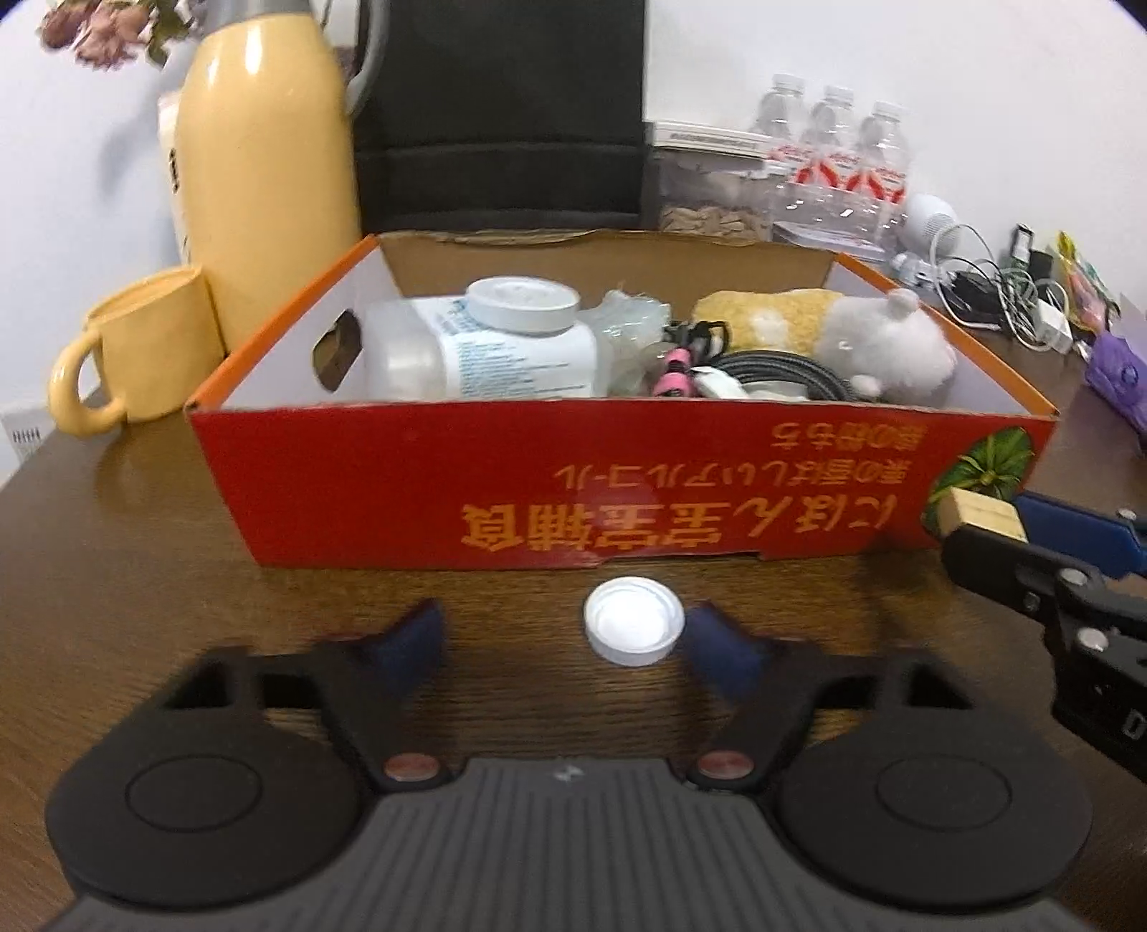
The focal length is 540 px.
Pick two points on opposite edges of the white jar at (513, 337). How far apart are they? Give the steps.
Physical size: about 8.3 cm
Edge pixels: (362, 341), (595, 336)
Size in the image = sqrt((595 - 362)^2 + (341 - 336)^2) = 233 px
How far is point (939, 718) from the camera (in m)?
0.058
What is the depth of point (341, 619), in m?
0.164
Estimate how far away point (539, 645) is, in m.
0.160
